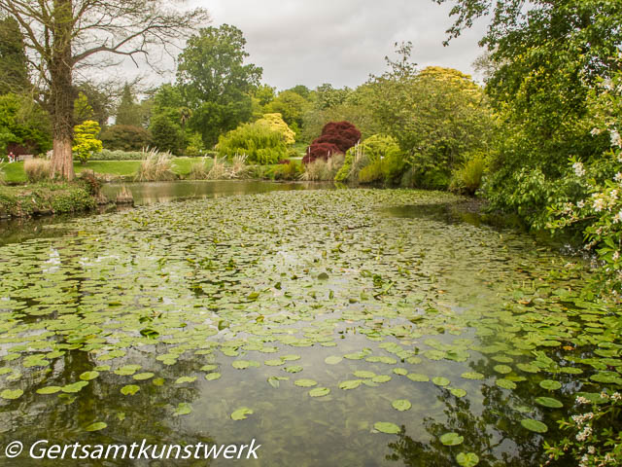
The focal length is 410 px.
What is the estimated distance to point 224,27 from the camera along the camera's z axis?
43.8 meters

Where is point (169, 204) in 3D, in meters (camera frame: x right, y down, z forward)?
(-4.49, -0.91, 12.98)

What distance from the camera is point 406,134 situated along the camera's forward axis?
17000mm

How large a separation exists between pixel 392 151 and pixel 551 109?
1456cm

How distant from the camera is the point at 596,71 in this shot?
626cm

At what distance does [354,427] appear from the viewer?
85.0 inches

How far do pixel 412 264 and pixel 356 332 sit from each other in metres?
2.37

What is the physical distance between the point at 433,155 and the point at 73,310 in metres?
16.1

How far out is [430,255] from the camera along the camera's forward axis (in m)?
5.97

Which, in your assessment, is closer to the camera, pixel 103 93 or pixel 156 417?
pixel 156 417

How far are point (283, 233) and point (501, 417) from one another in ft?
19.4

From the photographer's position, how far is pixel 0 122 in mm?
26406

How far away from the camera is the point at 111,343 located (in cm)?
309

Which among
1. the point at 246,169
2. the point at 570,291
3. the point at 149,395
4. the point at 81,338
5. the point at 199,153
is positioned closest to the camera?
the point at 149,395

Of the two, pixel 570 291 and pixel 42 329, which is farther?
pixel 570 291

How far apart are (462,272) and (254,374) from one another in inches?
127

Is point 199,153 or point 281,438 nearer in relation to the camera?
point 281,438

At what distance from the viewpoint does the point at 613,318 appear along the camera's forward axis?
2734mm

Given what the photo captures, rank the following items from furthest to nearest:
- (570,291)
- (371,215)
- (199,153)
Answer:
(199,153), (371,215), (570,291)

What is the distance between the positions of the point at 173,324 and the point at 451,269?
344cm

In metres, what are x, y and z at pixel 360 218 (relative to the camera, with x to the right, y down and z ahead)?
(1.18, -0.36, 9.83)

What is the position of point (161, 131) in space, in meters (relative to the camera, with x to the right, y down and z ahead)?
(-14.02, -9.54, 38.41)

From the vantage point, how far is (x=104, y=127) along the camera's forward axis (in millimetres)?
45094
